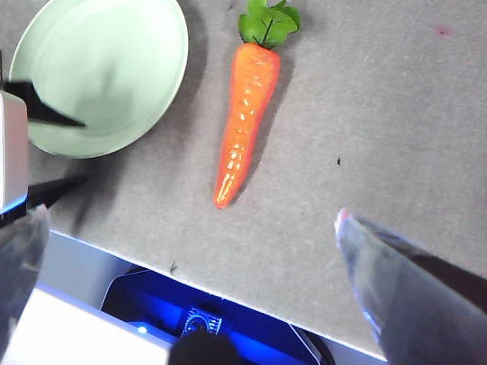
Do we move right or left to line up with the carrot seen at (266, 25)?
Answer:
right
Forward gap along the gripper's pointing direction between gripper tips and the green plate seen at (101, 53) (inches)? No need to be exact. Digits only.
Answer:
13
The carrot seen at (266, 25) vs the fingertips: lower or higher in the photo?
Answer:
higher
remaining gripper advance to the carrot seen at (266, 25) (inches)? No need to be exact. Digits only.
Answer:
9
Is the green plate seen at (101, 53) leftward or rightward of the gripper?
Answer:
left
